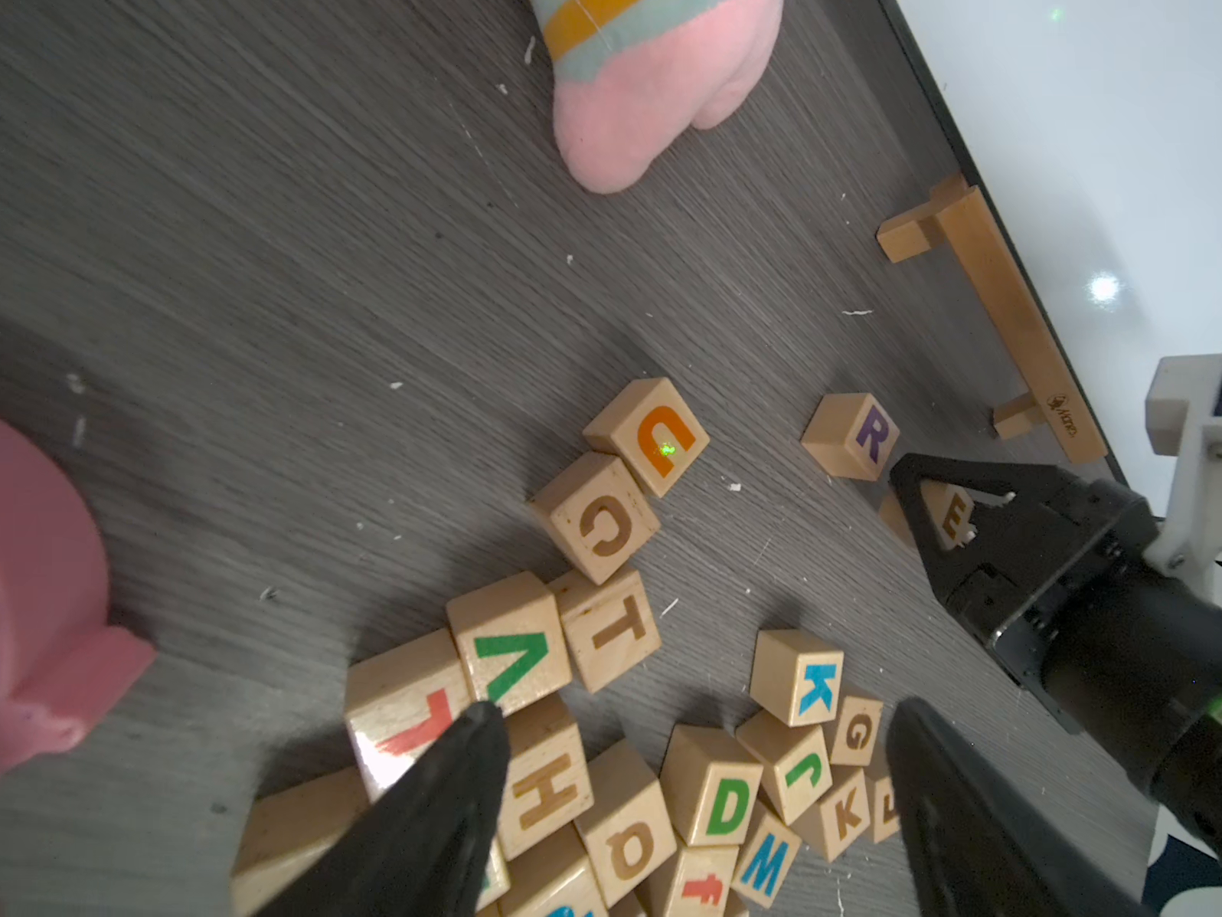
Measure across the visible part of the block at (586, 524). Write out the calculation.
Actual size ~ 3.1 cm
Opposite edges: (559, 547), (635, 484)
Apparent size = sqrt((635 - 559)**2 + (547 - 484)**2) = 99 px
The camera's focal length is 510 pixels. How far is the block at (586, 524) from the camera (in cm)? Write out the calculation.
Distance = focal length * actual size / apparent size = 510 * 3.1 / 99 = 16.0 cm
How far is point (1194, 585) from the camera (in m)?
0.166
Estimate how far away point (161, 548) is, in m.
0.134
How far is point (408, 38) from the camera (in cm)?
16.1
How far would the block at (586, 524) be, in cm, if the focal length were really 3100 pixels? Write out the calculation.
Distance = focal length * actual size / apparent size = 3100 * 3.1 / 99 = 97.1 cm
